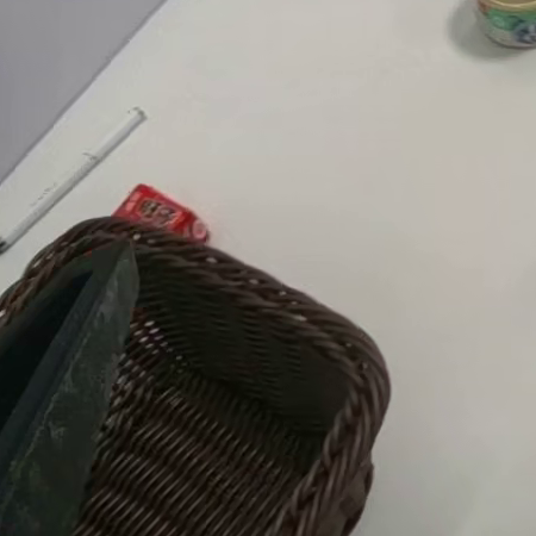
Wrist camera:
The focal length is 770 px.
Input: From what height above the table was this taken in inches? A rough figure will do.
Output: The camera is 15 inches above the table.
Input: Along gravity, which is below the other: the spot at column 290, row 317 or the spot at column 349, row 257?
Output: The one that's lower is the spot at column 349, row 257.
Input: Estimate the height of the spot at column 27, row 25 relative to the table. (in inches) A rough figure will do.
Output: The spot at column 27, row 25 is 3 inches above the table.
